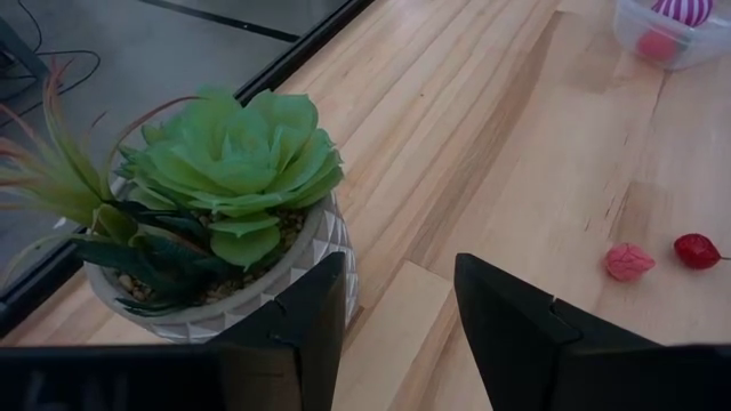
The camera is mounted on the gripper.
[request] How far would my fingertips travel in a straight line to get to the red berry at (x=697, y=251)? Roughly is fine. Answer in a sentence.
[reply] The red berry at (x=697, y=251) is 268 mm away.
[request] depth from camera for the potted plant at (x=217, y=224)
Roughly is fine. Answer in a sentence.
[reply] It's 148 mm away.
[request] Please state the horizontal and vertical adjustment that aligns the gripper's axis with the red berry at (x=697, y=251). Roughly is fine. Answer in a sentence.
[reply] Shift 222 mm right and 61 mm down.
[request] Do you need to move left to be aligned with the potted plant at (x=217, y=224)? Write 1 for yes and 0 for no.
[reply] 1
